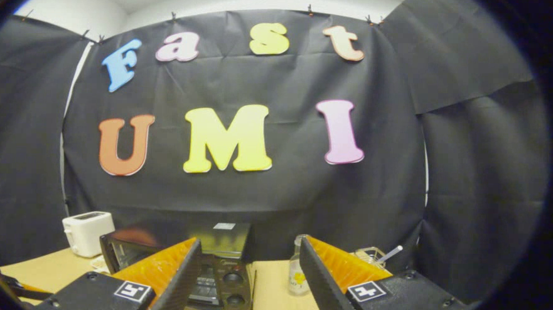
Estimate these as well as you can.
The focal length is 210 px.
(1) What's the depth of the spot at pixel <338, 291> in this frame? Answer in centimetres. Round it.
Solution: 7 cm
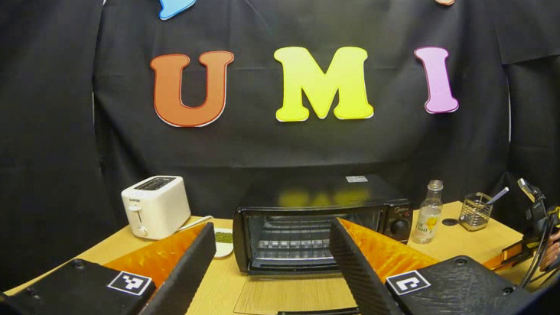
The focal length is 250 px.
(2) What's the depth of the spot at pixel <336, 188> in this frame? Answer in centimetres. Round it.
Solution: 51 cm
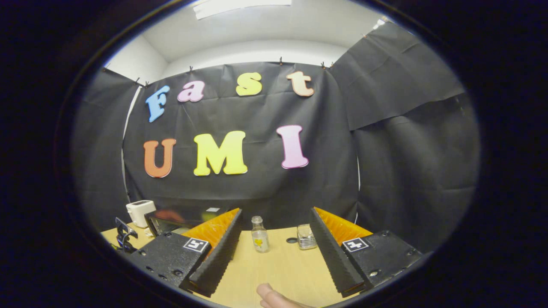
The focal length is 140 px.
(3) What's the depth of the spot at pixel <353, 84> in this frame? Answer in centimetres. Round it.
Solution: 69 cm
